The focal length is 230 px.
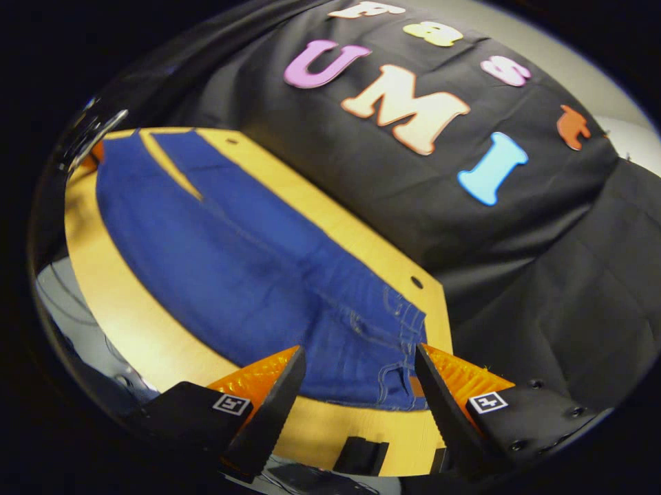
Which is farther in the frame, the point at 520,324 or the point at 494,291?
the point at 494,291

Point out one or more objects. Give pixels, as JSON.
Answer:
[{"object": "dark blue denim jeans", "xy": [244, 275]}]

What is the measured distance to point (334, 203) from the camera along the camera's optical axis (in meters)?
0.746

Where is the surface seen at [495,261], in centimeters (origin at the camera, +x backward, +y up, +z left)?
(-67.5, -5.9, -63.1)

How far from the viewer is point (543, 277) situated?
0.535m

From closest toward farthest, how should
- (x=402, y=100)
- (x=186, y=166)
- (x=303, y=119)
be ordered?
(x=186, y=166)
(x=402, y=100)
(x=303, y=119)

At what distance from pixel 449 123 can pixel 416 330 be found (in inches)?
27.48

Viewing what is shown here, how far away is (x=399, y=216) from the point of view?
2.327 ft

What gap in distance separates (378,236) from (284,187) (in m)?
0.370

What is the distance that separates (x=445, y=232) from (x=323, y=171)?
492mm

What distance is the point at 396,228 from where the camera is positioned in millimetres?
734

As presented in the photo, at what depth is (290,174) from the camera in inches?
29.05

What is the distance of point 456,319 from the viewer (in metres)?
0.814

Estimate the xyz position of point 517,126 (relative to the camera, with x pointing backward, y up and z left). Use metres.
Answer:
(-0.433, 0.494, -0.616)

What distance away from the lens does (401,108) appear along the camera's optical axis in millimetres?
547

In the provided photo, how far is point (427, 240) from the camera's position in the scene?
2.378 ft

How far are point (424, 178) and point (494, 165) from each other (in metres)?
0.261

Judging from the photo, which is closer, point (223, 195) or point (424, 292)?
point (223, 195)
